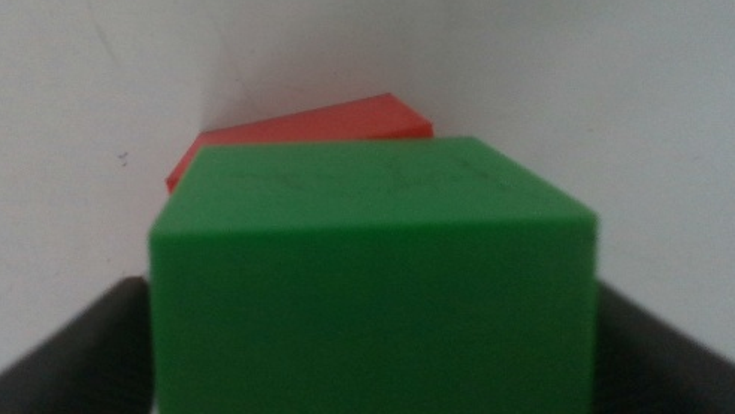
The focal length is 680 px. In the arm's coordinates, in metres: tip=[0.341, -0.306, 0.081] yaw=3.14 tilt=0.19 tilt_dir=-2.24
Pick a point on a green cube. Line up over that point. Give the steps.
Green cube: pixel (372, 280)
Going straight down, the gripper lands at: (350, 321)
Offset right in the image: about 0.000 m
Offset up in the image: about 0.019 m
Image right, in the arm's axes = (cos(yaw), sin(yaw)) = (cos(3.14), sin(3.14)) = (-1.000, 0.002)
Image up, in the arm's axes = (-sin(yaw), cos(yaw)) = (-0.002, -1.000)
Move = offset right * image right + offset up * image up = 0.000 * (-1.000, 0.002) + 0.019 * (-0.002, -1.000) = (0.000, -0.019) m
Target = tip + move = (0.341, -0.306) + (0.000, -0.019) = (0.341, -0.325) m
Distance to move = sqrt(0.000^2 + (-0.019)^2) = 0.019 m
Lined up before the move (within 0.02 m)? 0.019 < 0.02, so yes
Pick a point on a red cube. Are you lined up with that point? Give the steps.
Red cube: pixel (298, 126)
Going straight down, the gripper lands at: (350, 321)
Offset right in the image: about -0.004 m
Offset up in the image: about 0.026 m
Image right, in the arm's axes = (cos(yaw), sin(yaw)) = (cos(3.14), sin(3.14)) = (-1.000, 0.002)
Image up, in the arm's axes = (-sin(yaw), cos(yaw)) = (-0.002, -1.000)
Move = offset right * image right + offset up * image up = -0.004 * (-1.000, 0.002) + 0.026 * (-0.002, -1.000) = (0.004, -0.026) m
Target = tip + move = (0.341, -0.306) + (0.004, -0.026) = (0.345, -0.332) m
Distance to move = sqrt(0.004^2 + (-0.026)^2) = 0.026 m
Lined up (within 0.02 m)? 0.026 >= 0.02, so no
